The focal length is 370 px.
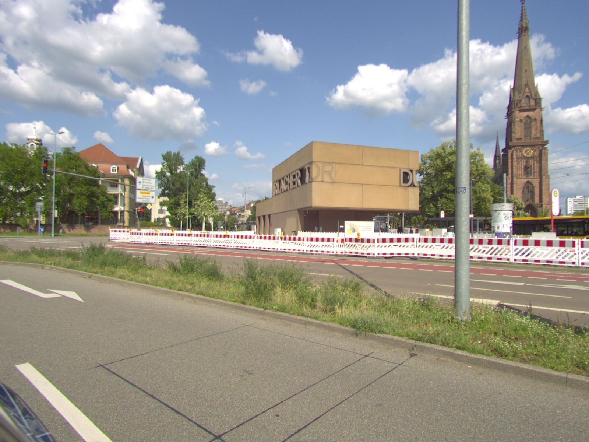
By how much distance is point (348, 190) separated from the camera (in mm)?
27365

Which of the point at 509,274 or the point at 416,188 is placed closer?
the point at 509,274

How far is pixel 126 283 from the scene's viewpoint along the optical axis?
901 centimetres

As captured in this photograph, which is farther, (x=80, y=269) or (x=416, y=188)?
(x=416, y=188)

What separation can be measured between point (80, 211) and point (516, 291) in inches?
3497

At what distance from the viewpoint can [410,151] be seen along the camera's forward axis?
2899 centimetres

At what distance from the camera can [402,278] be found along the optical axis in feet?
36.6

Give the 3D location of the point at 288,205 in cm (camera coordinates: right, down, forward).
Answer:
(-46, -131, 3249)

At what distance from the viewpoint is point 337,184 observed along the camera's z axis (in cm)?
2711

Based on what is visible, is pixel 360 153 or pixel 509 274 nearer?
pixel 509 274

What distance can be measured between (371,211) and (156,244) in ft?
60.2

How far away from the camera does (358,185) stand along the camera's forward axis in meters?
27.6

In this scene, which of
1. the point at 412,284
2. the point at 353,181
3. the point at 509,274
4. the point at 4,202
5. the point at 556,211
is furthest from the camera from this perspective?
the point at 4,202

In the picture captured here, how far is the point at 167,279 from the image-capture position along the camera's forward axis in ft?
32.8

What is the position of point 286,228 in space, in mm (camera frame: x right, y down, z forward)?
(-641, 640, 32926)

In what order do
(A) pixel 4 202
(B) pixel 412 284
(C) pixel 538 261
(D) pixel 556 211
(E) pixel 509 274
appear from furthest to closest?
(A) pixel 4 202 → (D) pixel 556 211 → (C) pixel 538 261 → (E) pixel 509 274 → (B) pixel 412 284

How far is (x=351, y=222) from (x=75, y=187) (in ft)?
243

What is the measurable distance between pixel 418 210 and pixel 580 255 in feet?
40.5

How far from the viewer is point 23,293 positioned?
825cm

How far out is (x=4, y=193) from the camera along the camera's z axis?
79.0m

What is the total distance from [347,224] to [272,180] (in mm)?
12944

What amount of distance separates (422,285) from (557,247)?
7600 millimetres

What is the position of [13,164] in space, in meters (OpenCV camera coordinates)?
(-57.33, -11.16, 76.84)
